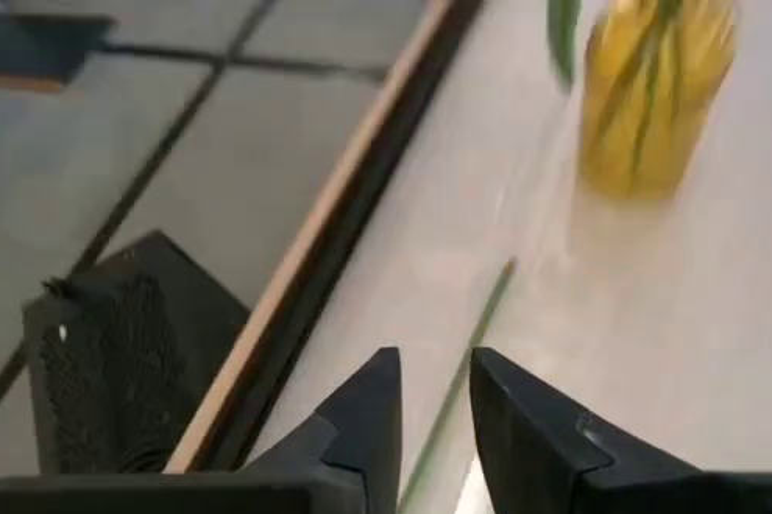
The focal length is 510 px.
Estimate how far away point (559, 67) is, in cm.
24.8
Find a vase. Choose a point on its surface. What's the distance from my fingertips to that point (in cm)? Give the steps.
Where the fingertips would meet: at (435, 373), depth ≈ 11.0 cm
Vase: at (662, 45), depth ≈ 22.7 cm
Ahead = object depth − fingertip depth = 22.7 − 11.0 = 11.7 cm
Right of the fingertips ≈ 11.4 cm
Down from the fingertips ≈ -12.8 cm
Distance = √(ahead² + right² + down²) = √(11.7² + 11.4² + (-12.8)²) = 20.8 cm
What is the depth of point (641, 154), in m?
0.272
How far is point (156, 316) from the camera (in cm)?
76.3
